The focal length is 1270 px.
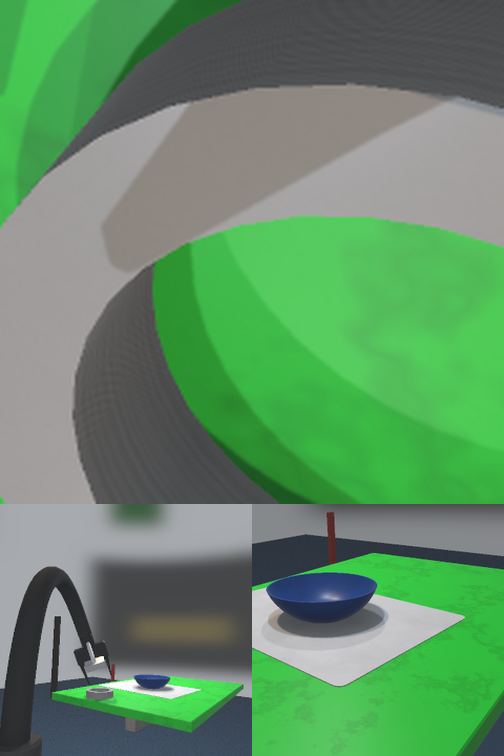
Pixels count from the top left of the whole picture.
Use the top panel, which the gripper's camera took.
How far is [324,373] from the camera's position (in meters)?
0.164

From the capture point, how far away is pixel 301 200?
0.388 ft

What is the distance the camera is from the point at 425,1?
121mm

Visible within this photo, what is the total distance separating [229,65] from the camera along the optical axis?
0.393ft

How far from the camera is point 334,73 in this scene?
0.366 ft
